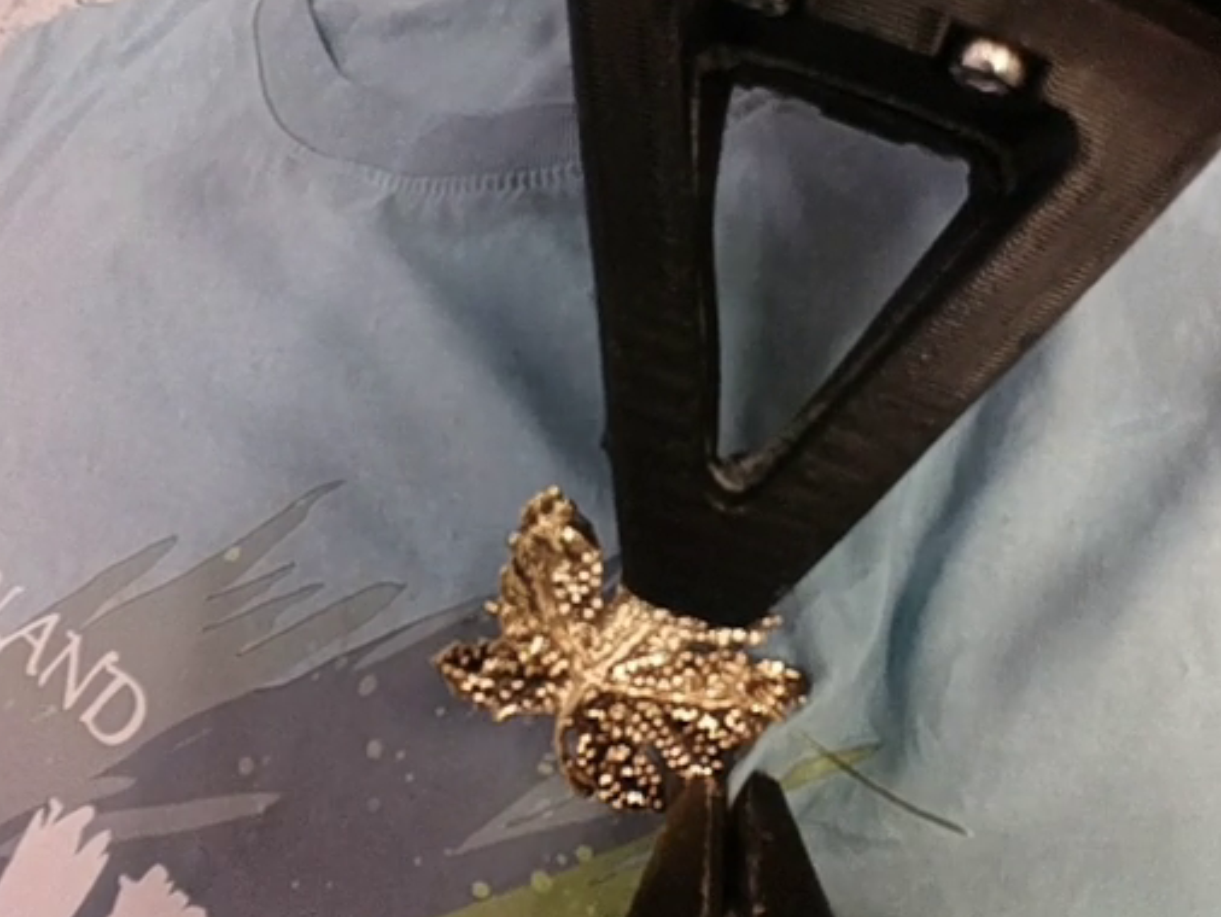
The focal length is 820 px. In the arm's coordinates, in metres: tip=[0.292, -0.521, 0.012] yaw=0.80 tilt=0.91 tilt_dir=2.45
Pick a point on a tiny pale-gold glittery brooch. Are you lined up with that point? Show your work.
Tiny pale-gold glittery brooch: pixel (650, 691)
Going straight down, the gripper lands at: (736, 806)
Error right in the picture ≈ -0.008 m
Error up in the picture ≈ 0.014 m
Picture right, in the arm's axes = (cos(yaw), sin(yaw)) = (cos(0.80), sin(0.80)) = (0.697, 0.717)
Picture up, in the arm's axes = (-sin(yaw), cos(yaw)) = (-0.717, 0.697)
Move = error right × picture right + error up × picture up = -0.008 × (0.697, 0.717) + 0.014 × (-0.717, 0.697) = (-0.016, 0.004) m
Target = tip + move = (0.292, -0.521) + (-0.016, 0.004) = (0.276, -0.517) m
Length of the move = √((-0.016)² + 0.004²) = 0.016 m
Lined up (within 0.02 m)? 0.016 < 0.02, so yes
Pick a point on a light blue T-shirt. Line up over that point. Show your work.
Light blue T-shirt: pixel (1154, 715)
Going straight down, the gripper lands at: (736, 806)
Error right in the picture ≈ 0.060 m
Error up in the picture ≈ 0.008 m
Picture right, in the arm's axes = (cos(yaw), sin(yaw)) = (cos(0.80), sin(0.80)) = (0.697, 0.717)
Picture up, in the arm's axes = (-sin(yaw), cos(yaw)) = (-0.717, 0.697)
Move = error right × picture right + error up × picture up = 0.060 × (0.697, 0.717) + 0.008 × (-0.717, 0.697) = (0.036, 0.049) m
Target = tip + move = (0.292, -0.521) + (0.036, 0.049) = (0.328, -0.472) m
Length of the move = √(0.036² + 0.049²) = 0.061 m
Lined up to begin with (within 0.02 m)? 0.061 ≥ 0.02, so no
